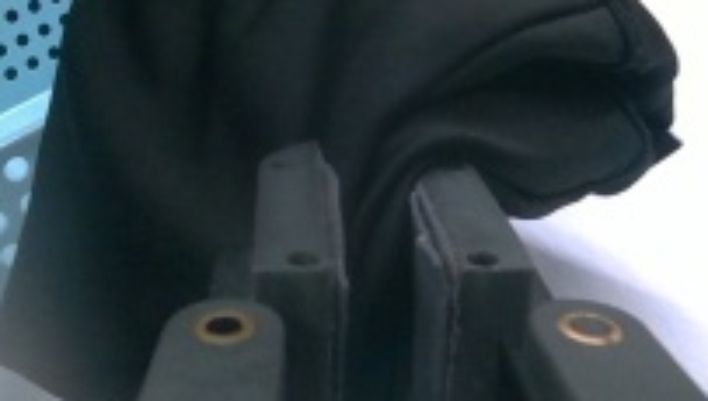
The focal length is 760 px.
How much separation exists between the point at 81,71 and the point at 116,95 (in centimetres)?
1.1

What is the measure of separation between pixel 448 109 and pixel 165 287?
0.068 m

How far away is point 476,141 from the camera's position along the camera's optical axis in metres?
0.111

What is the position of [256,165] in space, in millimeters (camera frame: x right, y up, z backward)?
(-18, 6, -138)

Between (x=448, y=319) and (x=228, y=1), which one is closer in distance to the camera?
(x=448, y=319)

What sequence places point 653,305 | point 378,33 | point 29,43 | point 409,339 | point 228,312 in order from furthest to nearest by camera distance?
point 29,43 > point 653,305 > point 378,33 > point 409,339 > point 228,312

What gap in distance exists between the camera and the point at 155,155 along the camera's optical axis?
0.148 meters

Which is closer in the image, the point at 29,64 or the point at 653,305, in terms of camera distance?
the point at 653,305

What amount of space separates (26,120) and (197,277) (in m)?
0.328

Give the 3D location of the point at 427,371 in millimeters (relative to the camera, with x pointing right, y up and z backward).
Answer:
(8, -19, -88)

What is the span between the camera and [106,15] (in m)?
0.163

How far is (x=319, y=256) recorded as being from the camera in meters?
0.081

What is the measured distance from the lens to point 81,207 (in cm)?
15.7

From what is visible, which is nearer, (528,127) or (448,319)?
(448,319)

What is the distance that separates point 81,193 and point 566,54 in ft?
0.329

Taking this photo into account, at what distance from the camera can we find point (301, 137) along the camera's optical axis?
131 millimetres

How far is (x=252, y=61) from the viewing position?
0.145 meters

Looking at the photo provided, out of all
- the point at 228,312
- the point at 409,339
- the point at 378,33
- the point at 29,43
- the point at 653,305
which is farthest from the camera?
the point at 29,43

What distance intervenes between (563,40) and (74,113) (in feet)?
0.328

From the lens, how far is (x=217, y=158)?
5.76 inches

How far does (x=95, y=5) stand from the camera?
16.4cm

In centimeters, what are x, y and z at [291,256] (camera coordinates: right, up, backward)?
(-0.7, -0.6, -8.1)

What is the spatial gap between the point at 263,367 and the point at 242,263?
0.085 ft
